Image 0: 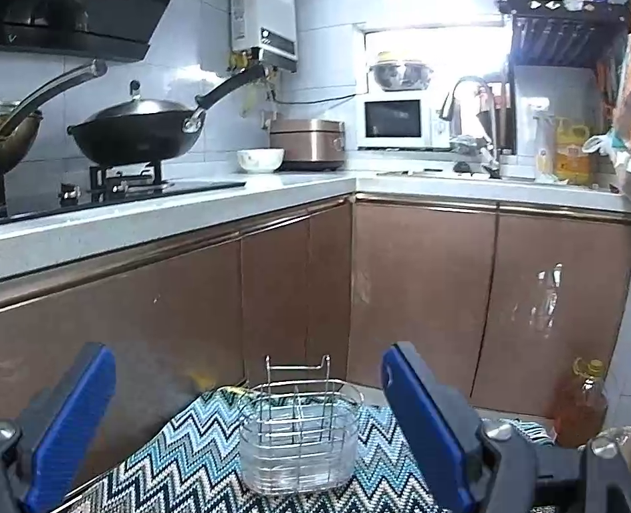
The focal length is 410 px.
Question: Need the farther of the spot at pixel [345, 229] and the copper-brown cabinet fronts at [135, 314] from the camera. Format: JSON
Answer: {"result": "spot at pixel [345, 229]"}

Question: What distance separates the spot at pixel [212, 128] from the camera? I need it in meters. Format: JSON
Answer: {"result_m": 1.484}

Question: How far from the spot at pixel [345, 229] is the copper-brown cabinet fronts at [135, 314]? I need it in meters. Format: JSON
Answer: {"result_m": 0.810}

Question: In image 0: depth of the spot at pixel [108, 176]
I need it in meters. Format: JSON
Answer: {"result_m": 0.893}

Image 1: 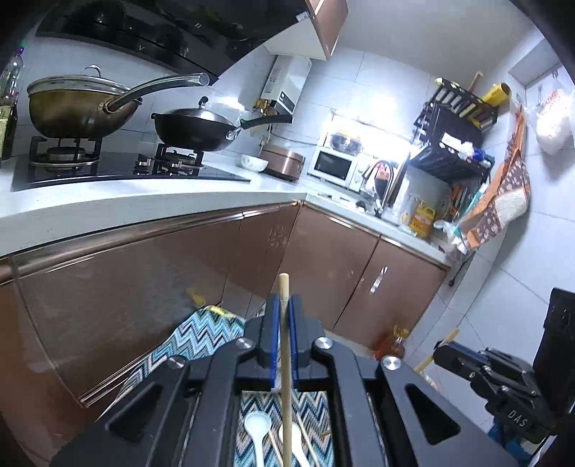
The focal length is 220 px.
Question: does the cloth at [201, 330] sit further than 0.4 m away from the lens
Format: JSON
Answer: {"result": true}

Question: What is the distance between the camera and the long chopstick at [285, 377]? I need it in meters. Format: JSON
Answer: {"result_m": 0.105}

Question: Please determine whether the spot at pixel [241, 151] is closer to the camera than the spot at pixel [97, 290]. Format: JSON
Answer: {"result": false}

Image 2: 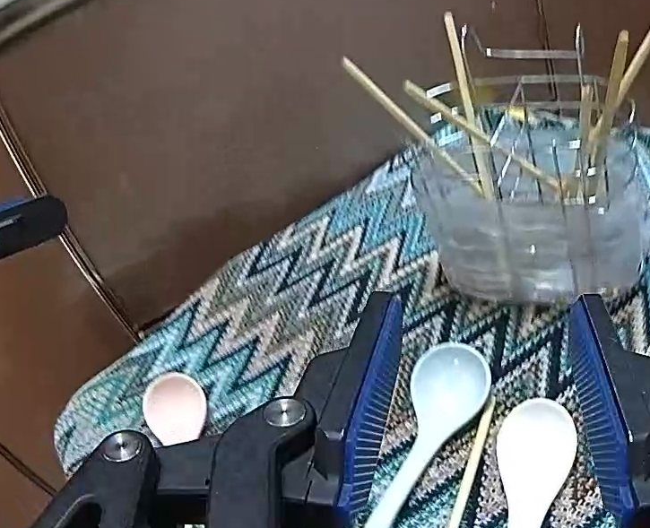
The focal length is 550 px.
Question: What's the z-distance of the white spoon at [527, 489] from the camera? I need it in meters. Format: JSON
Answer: {"result_m": 0.259}

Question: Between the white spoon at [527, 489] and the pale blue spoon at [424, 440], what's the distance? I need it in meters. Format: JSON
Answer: {"result_m": 0.068}

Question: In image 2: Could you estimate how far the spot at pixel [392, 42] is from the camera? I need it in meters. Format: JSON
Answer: {"result_m": 0.516}

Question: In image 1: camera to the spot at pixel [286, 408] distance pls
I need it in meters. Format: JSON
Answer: {"result_m": 0.103}

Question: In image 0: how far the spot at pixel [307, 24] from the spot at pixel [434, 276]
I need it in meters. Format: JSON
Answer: {"result_m": 1.335}

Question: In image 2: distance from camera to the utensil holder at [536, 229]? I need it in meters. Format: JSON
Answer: {"result_m": 0.306}

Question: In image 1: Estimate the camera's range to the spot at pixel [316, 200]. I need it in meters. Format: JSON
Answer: {"result_m": 1.144}

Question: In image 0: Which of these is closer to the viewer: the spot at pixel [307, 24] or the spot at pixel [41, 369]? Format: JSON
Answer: {"result": "spot at pixel [41, 369]"}

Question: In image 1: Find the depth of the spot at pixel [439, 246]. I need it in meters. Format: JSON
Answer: {"result_m": 1.090}

